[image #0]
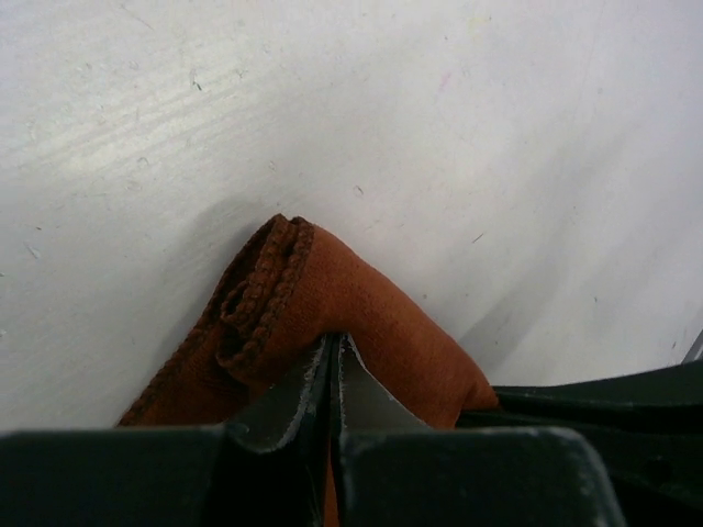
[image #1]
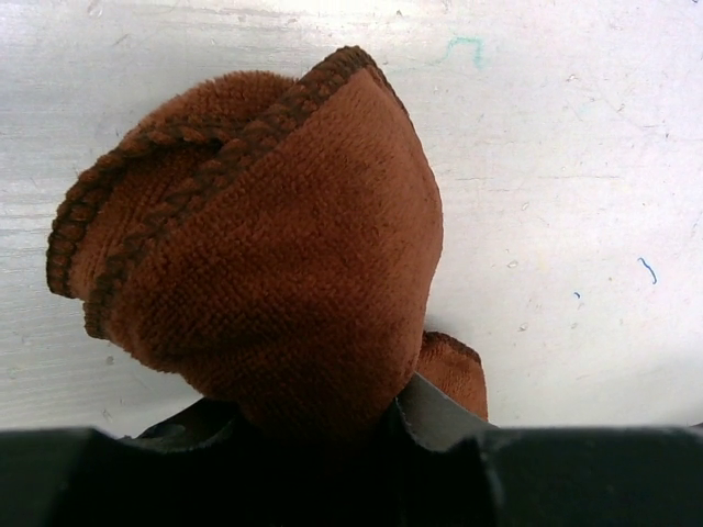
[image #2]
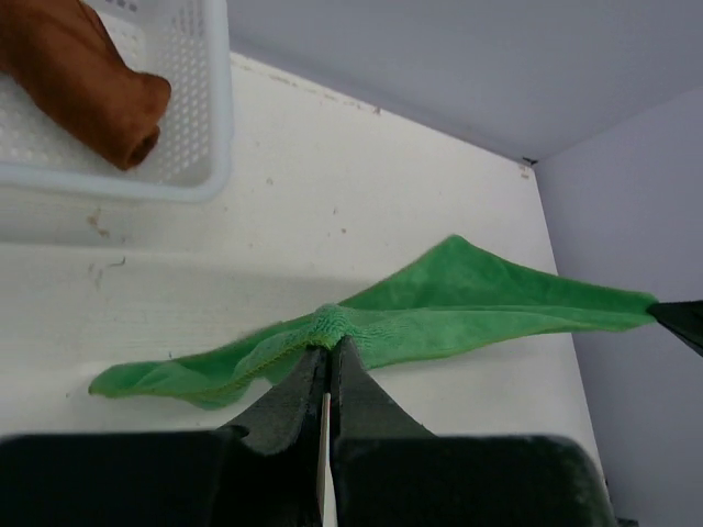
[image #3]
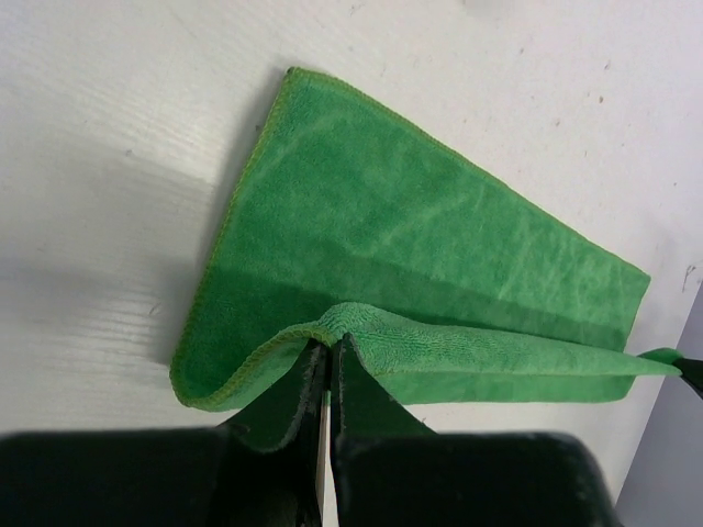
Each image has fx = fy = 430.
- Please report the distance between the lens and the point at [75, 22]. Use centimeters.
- 15 centimetres
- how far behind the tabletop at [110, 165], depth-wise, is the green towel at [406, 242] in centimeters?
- 10 centimetres
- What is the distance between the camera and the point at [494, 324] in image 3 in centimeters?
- 35 centimetres
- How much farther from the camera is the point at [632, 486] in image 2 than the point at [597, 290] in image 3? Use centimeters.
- 32 centimetres
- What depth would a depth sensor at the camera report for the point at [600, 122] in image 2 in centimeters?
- 80 centimetres
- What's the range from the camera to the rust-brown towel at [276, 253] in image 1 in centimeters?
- 7 centimetres
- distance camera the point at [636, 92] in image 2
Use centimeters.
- 71 centimetres
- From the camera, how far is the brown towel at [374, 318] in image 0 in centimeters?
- 15 centimetres
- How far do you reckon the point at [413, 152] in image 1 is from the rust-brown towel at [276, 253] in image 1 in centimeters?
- 4 centimetres
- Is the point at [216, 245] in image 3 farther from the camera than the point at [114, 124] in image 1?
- Yes
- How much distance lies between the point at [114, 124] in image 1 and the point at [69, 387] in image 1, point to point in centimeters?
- 8 centimetres
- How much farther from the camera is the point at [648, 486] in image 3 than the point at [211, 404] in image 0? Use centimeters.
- 60 centimetres
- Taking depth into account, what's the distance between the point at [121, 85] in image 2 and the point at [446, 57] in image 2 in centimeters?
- 41 centimetres
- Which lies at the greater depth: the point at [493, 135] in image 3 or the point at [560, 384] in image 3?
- The point at [560, 384] in image 3
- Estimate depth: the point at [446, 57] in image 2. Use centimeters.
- 57 centimetres
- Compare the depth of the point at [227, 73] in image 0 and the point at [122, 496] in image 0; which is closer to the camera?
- The point at [122, 496] in image 0
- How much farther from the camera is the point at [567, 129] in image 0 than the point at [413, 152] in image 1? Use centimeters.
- 18 centimetres
